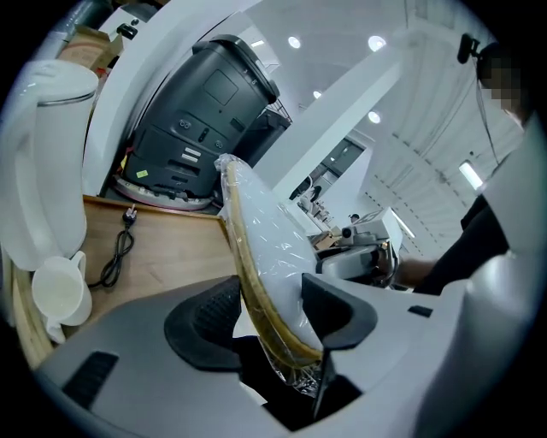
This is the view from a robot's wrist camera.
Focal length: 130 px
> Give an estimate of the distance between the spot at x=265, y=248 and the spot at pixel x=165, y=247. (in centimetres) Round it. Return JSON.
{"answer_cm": 30}
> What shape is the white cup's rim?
Round
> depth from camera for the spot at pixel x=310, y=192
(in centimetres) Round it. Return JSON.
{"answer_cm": 350}
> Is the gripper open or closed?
It is partly open, with a plastic-wrapped object between its jaws.
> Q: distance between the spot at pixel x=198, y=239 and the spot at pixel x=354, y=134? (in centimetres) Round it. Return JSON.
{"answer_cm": 695}
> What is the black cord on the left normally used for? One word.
Power
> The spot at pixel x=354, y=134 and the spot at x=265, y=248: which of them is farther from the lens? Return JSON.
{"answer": "spot at pixel x=354, y=134"}
